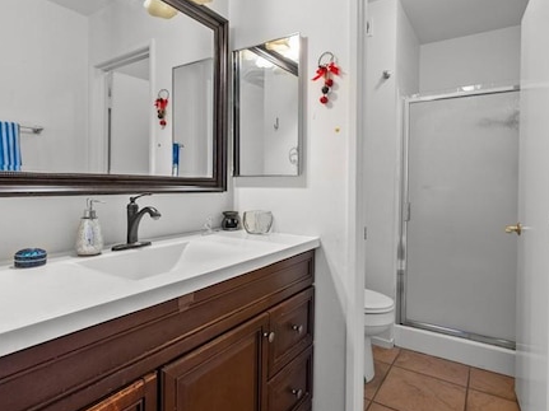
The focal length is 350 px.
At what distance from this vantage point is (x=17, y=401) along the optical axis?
635mm

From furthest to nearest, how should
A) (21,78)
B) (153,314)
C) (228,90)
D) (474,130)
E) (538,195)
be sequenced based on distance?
1. (474,130)
2. (228,90)
3. (538,195)
4. (21,78)
5. (153,314)

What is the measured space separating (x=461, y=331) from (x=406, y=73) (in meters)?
1.91

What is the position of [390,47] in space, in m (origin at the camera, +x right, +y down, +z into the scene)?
(0.80, -1.09, 2.31)

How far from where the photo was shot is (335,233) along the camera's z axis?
1532 millimetres

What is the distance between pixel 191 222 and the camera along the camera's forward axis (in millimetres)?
1681

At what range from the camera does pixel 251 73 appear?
173 centimetres

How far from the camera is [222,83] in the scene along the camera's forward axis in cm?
173

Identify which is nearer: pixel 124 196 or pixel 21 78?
pixel 21 78

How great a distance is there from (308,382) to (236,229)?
779mm

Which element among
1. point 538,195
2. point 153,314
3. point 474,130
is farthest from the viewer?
point 474,130

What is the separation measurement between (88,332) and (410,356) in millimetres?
2188

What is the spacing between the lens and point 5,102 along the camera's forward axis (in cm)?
104

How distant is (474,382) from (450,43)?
264cm

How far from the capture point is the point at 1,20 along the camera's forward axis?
100 cm

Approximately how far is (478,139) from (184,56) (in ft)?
6.35

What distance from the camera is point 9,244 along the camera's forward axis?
3.51 ft

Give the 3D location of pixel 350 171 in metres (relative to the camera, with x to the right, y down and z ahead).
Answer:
(0.33, -0.15, 1.47)

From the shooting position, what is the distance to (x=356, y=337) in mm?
1511

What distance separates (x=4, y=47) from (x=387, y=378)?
2320mm

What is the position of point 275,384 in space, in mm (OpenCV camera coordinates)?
(7, 666, 1333)

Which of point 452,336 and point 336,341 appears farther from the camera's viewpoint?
point 452,336

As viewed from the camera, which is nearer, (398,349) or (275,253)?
(275,253)
